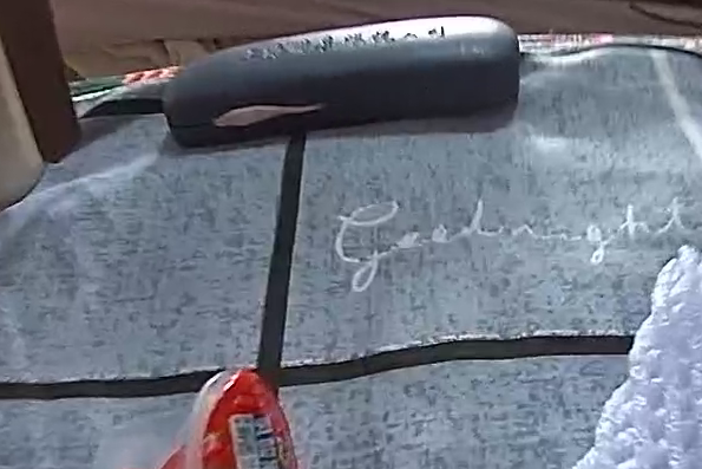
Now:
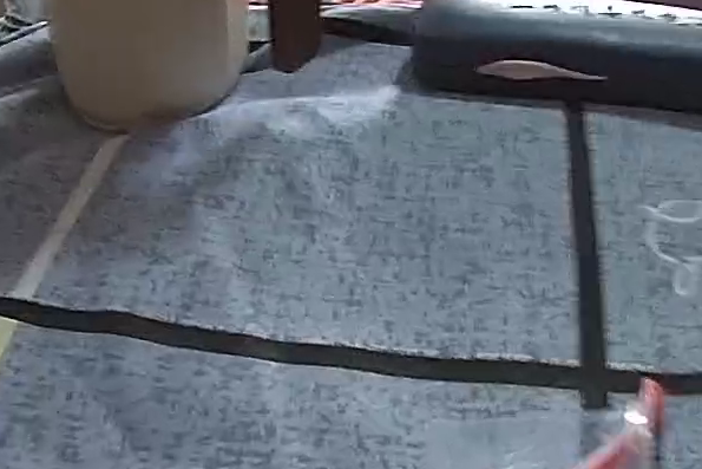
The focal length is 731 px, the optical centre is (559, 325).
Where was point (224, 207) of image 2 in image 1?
[13, 283]
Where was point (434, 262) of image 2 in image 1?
[158, 300]
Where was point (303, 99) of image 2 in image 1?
[81, 180]
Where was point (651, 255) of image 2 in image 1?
[336, 260]
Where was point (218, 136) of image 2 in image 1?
[13, 225]
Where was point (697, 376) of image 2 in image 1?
[358, 361]
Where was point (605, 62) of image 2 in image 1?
[323, 91]
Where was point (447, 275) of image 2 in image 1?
[167, 309]
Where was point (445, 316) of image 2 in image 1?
[161, 342]
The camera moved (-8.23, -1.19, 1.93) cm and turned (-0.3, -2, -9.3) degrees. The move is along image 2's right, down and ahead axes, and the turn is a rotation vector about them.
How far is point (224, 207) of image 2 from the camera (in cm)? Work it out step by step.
Same point in image 1: (13, 283)
Lens distortion: too large to triangulate
Depth by eye ≈ 18.6 cm
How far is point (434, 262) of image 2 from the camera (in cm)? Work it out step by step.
Same point in image 1: (158, 300)
Lens distortion: too large to triangulate
Depth by eye ≈ 18.8 cm
